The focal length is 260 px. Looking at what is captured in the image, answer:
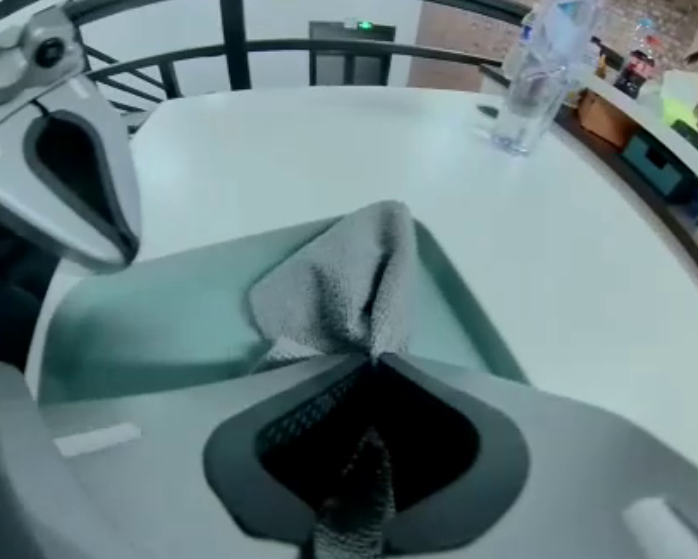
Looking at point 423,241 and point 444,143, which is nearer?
point 423,241

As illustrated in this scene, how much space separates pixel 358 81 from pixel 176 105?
14.074 ft

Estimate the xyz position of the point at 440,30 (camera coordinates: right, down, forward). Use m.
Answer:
(1.508, -4.225, 2.972)

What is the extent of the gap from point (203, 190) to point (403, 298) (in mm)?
179

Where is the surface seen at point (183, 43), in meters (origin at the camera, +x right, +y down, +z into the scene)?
(-2.599, -3.263, 2.513)

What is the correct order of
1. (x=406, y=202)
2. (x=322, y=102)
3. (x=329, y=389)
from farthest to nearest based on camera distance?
(x=322, y=102) > (x=406, y=202) > (x=329, y=389)

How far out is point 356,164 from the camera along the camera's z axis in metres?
0.216

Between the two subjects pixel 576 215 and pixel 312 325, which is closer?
pixel 312 325

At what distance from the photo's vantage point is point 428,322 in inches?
5.58

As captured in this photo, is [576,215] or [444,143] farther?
[444,143]

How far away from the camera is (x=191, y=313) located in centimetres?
13.8

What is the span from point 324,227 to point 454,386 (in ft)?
0.414

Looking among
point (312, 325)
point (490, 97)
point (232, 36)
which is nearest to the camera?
point (312, 325)

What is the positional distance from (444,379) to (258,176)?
0.199m

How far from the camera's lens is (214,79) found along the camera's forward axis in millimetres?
3017

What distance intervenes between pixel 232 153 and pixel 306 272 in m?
0.164

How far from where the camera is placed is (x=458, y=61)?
2.015ft

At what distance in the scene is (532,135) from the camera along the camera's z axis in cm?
21.9

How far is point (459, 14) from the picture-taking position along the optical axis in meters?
2.535

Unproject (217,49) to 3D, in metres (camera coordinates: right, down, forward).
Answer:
(-0.400, -0.625, 0.520)

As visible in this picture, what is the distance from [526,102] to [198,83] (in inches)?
183.36

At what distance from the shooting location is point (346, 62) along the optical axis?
3.184 metres

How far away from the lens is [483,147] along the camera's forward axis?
252 mm
